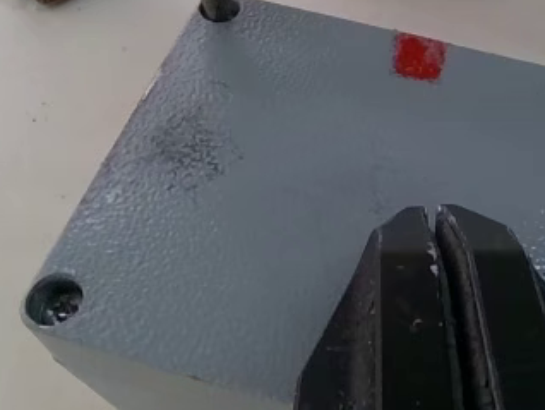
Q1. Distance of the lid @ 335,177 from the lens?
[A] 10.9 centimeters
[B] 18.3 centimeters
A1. [A]

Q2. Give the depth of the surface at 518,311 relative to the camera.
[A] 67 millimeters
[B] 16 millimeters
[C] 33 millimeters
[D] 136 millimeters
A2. [A]

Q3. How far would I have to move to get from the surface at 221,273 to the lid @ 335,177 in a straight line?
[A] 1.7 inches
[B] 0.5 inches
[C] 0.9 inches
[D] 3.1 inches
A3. [C]

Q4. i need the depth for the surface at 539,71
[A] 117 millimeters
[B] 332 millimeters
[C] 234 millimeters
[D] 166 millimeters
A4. [A]

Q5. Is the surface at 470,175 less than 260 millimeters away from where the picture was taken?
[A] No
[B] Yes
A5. [B]

